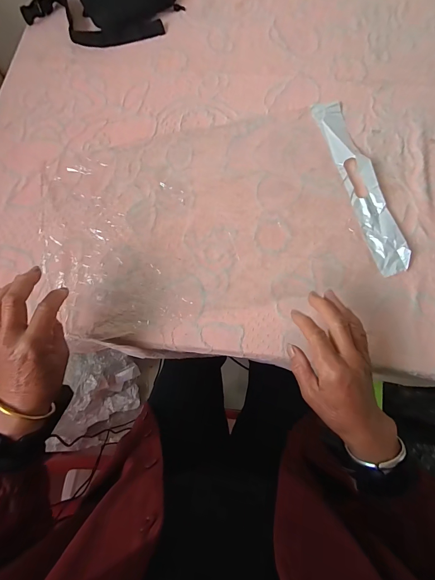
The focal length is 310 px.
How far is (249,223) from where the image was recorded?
449 millimetres

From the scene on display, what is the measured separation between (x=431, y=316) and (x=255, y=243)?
252 mm

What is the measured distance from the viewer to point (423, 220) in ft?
1.47

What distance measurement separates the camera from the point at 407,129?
49.3cm

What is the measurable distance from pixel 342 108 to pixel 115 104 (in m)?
0.38

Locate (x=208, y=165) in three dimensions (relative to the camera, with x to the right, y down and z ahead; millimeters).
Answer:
(-14, -191, 478)

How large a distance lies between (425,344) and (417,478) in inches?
6.37

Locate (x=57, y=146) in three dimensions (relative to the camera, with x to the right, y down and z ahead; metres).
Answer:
(-0.252, -0.226, 0.488)

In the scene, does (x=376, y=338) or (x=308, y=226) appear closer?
(x=376, y=338)

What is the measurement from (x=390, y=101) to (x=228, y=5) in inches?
13.98

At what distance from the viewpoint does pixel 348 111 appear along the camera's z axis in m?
0.51

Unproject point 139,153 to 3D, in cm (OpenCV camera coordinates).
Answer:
(-12.1, -21.3, 48.4)

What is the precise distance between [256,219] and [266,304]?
0.13 metres

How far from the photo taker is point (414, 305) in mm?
412

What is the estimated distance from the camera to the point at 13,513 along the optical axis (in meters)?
0.31

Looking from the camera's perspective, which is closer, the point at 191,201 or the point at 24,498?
the point at 24,498

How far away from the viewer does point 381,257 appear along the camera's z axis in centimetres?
43.1

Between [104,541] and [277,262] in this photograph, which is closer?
[104,541]

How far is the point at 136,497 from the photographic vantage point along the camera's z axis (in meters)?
0.29

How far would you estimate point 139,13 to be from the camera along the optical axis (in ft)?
1.82

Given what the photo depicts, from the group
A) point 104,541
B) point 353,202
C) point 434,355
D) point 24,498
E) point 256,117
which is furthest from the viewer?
point 256,117

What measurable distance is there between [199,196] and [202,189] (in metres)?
0.01

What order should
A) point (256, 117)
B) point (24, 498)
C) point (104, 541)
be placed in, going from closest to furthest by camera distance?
1. point (104, 541)
2. point (24, 498)
3. point (256, 117)
